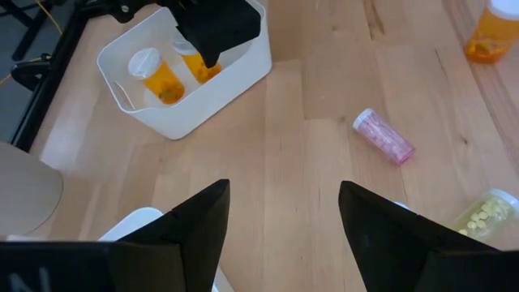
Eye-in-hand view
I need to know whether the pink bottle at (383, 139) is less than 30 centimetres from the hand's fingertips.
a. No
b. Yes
b. Yes
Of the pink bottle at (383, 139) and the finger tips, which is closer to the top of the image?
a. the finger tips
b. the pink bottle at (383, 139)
b. the pink bottle at (383, 139)
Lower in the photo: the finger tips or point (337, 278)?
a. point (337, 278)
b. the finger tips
a. point (337, 278)
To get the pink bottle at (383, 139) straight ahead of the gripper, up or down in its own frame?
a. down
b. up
a. down
